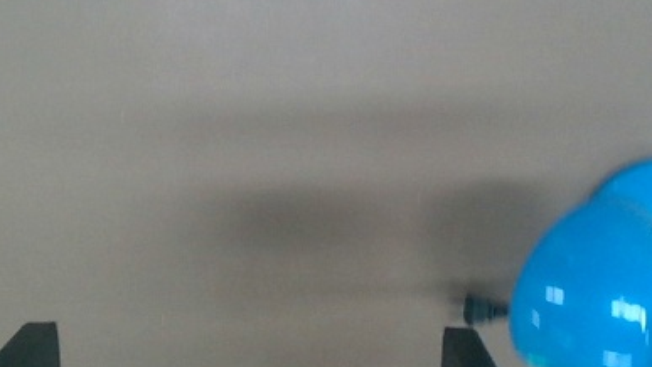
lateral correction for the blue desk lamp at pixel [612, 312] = right
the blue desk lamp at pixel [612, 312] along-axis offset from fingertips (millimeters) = 161
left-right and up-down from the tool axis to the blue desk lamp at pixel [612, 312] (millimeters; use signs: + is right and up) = [172, -66]
